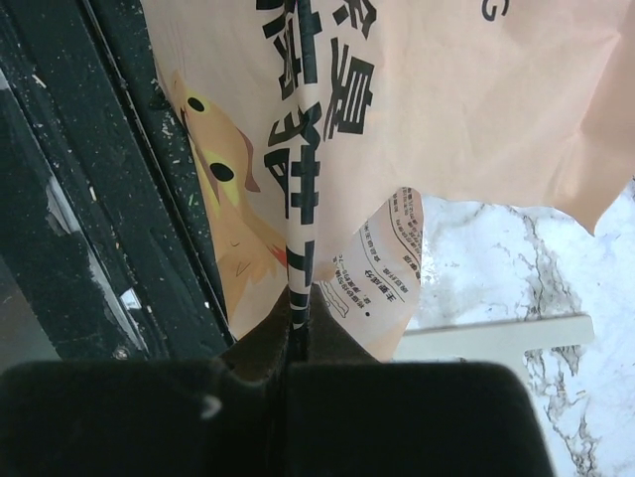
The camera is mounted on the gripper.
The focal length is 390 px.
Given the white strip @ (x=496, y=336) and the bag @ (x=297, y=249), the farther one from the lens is the white strip.
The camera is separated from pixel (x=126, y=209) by 0.266 metres.
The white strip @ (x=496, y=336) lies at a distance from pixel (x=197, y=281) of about 0.223 metres.
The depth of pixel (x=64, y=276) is 0.274 metres.
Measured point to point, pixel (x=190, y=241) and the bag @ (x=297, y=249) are 0.206 metres apart.
